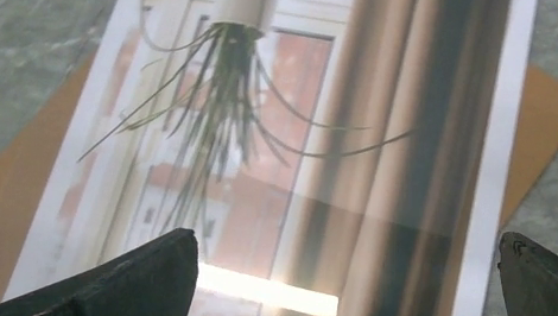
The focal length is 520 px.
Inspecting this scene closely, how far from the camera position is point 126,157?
37.1 cm

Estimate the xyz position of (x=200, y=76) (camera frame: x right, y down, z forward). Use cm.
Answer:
(-5.3, -5.6, 37.6)

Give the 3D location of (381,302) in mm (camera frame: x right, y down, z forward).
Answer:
(62, 87, 301)

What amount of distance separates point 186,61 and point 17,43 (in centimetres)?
14.0

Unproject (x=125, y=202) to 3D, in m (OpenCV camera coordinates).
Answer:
(-0.100, 0.030, 0.361)

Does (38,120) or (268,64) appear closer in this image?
(268,64)

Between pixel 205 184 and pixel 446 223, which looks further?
pixel 205 184

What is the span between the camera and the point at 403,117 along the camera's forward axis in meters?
0.331

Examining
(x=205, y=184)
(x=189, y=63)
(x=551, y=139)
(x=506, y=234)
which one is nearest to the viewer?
(x=506, y=234)

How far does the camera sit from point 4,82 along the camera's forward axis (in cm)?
41.9

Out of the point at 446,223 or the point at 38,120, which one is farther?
the point at 38,120

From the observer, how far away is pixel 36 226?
1.221 feet

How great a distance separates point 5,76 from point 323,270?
281mm

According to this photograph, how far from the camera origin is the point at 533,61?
32.4 cm

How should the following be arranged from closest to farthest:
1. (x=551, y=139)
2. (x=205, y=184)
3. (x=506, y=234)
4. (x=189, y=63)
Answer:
1. (x=506, y=234)
2. (x=551, y=139)
3. (x=205, y=184)
4. (x=189, y=63)

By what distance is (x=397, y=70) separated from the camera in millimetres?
341

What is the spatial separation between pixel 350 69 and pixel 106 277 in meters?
0.268

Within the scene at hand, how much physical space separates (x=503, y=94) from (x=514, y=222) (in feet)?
0.275

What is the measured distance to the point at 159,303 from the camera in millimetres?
127

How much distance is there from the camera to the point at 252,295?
322 millimetres

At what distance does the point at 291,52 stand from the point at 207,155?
0.091m

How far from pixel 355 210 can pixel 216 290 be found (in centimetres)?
10.0

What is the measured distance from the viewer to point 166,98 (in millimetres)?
377
